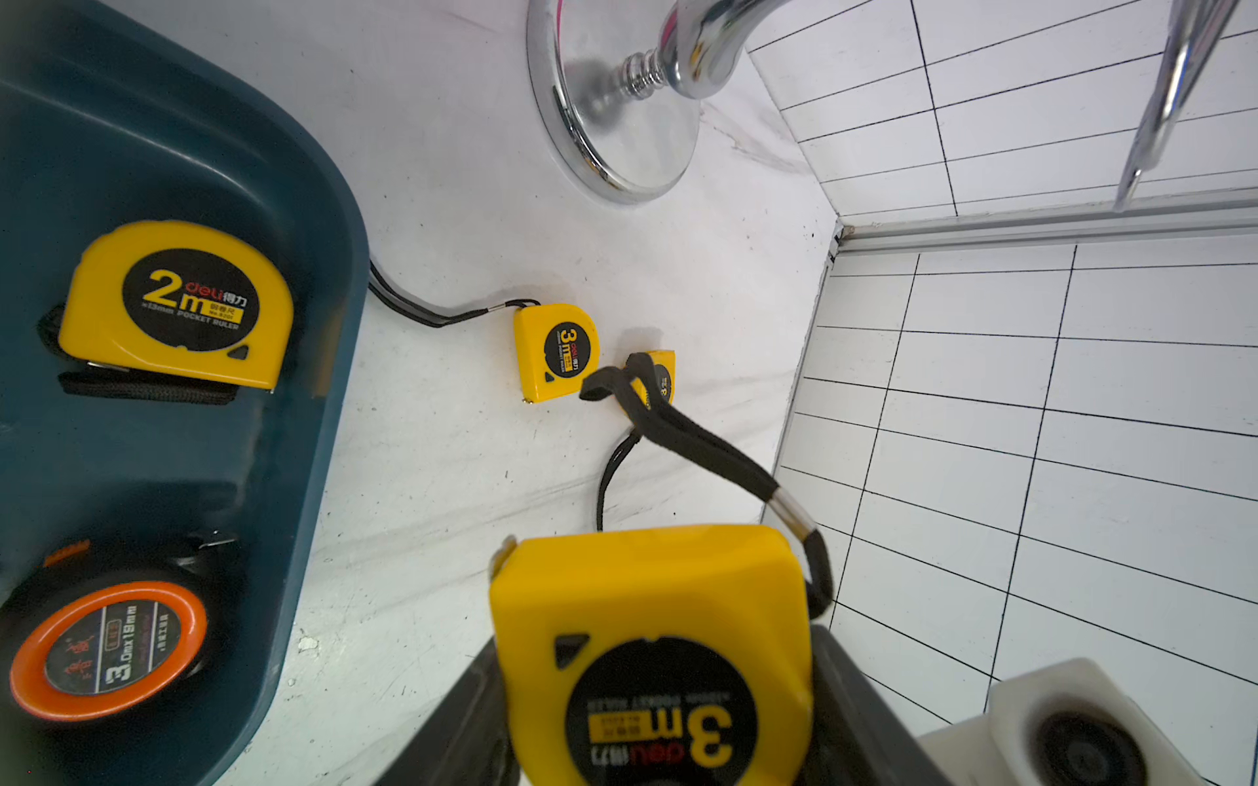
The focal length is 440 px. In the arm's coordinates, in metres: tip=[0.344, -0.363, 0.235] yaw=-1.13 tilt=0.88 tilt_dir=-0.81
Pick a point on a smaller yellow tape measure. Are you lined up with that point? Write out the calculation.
Smaller yellow tape measure: pixel (181, 304)
Where the gripper would land if lowered vertically: (646, 643)
Error right in the image ≈ -0.050 m
Error up in the image ≈ 0.066 m
Image right, in the arm's axes = (cos(yaw), sin(yaw)) = (cos(-1.13), sin(-1.13)) = (0.427, -0.904)
Image up, in the arm's axes = (-sin(yaw), cos(yaw)) = (0.904, 0.427)
Move = error right × image right + error up × image up = -0.050 × (0.427, -0.904) + 0.066 × (0.904, 0.427) = (0.038, 0.073) m
New position = tip + move = (0.344, -0.363) + (0.038, 0.073) = (0.382, -0.290) m
Distance to move = √(0.038² + 0.073²) = 0.082 m
Lined up (within 0.02 m)? 0.082 ≥ 0.02, so no
